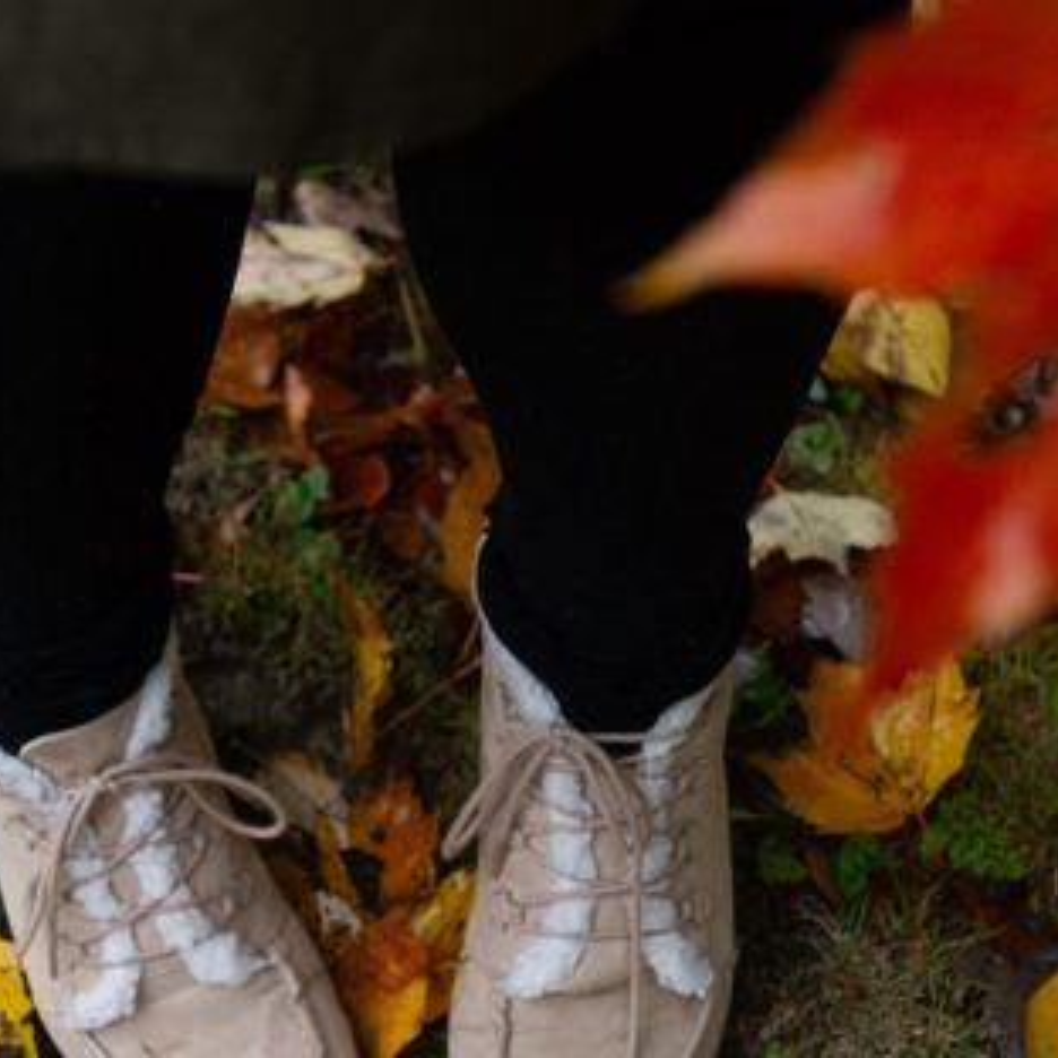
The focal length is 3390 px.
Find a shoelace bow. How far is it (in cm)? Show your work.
Location: (133, 842)
Edges: (11, 947), (239, 778)
Apparent size = √((239 - 11)² + (947 - 778)²) = 284 px
Real size ≈ 8.9 cm
Depth = focal length · real size / apparent size = 3390 · 8.9 / 284 = 106.2 cm
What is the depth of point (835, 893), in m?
1.166
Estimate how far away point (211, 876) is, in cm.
109.6
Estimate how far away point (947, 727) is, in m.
1.167
